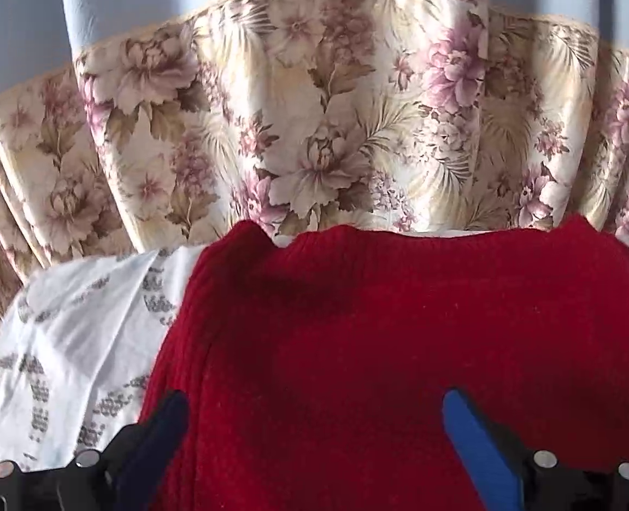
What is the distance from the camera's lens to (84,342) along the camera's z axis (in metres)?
0.232

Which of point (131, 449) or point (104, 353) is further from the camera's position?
point (104, 353)

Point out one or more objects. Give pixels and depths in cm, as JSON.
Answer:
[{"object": "red sweater", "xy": [424, 361], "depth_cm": 16.1}]

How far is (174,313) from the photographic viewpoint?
25.4cm

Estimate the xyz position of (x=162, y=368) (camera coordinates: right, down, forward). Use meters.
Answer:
(-0.081, 0.058, 0.158)

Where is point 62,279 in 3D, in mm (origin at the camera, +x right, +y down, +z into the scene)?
(-289, 18, 306)

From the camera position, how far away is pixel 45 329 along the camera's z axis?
242mm

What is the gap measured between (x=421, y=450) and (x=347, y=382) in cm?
4.9

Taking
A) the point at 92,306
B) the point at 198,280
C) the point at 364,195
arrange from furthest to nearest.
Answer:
the point at 364,195 → the point at 92,306 → the point at 198,280

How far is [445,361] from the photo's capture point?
15.9cm

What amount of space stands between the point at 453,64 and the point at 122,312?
1.414 ft

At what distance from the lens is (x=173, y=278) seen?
291 mm

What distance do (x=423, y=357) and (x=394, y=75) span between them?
14.79 inches

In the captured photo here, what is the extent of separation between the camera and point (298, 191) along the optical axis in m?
0.460

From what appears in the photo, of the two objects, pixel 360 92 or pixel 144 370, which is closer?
pixel 144 370

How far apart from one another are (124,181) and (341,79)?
0.358 m

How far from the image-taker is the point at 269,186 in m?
0.439

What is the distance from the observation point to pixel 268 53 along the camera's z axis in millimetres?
336
